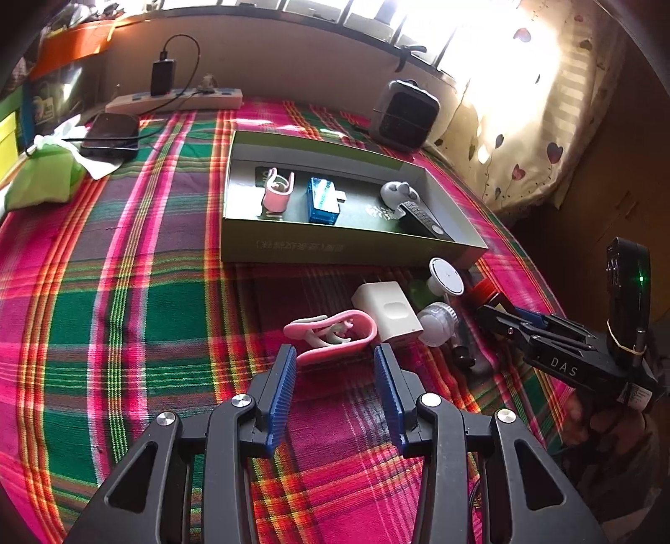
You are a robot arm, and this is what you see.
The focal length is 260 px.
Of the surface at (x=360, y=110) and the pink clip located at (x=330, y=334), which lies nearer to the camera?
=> That would be the pink clip located at (x=330, y=334).
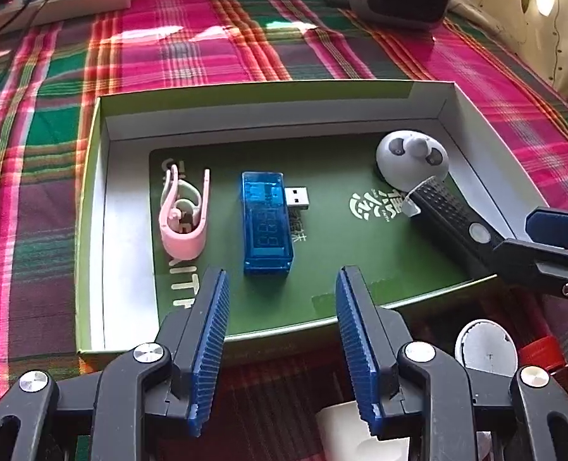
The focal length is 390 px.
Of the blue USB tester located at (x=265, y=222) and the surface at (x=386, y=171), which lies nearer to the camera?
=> That would be the blue USB tester located at (x=265, y=222).
